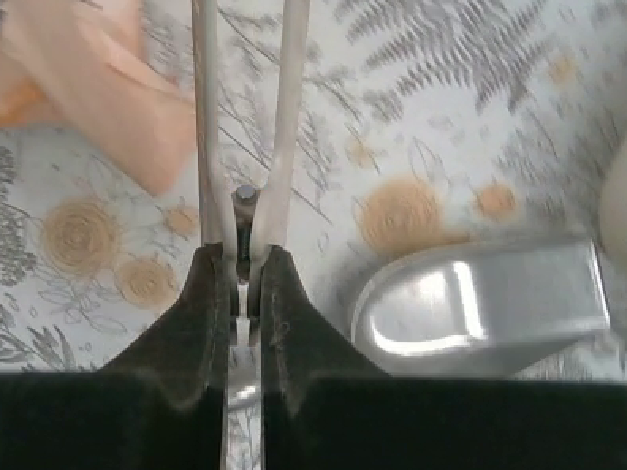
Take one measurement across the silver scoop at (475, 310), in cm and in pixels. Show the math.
True size: about 13.2 cm
Opposite edges: (352, 323), (605, 297)
Size in the image = sqrt((605 - 352)^2 + (323 - 297)^2) = 254 px
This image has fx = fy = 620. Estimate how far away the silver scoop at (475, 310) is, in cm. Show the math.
Depth = focal length * true size / size in the image = 620 * 13.2 / 254 = 32.2 cm
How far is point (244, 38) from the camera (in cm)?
32.4
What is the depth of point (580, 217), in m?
0.352
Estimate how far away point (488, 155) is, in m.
0.343
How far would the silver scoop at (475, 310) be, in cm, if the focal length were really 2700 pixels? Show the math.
Depth = focal length * true size / size in the image = 2700 * 13.2 / 254 = 140.3 cm
